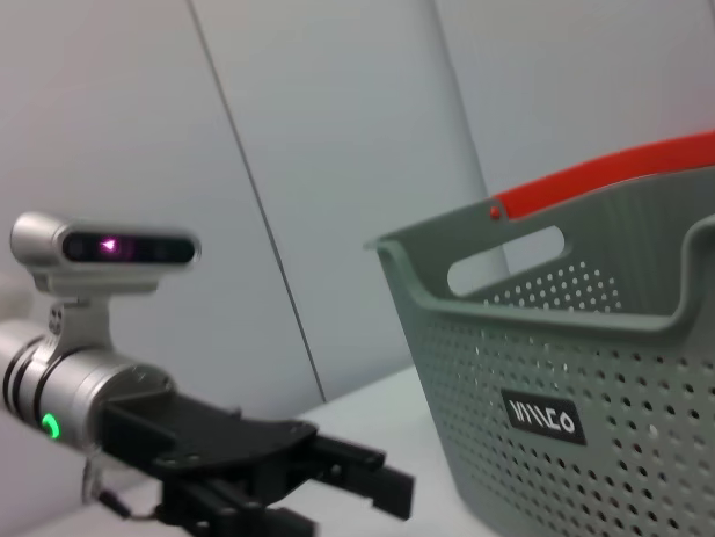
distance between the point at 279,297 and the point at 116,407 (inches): 17.4
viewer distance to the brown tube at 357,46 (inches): not in the image
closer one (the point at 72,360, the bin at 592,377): bin at 592,377
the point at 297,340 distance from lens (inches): 32.8
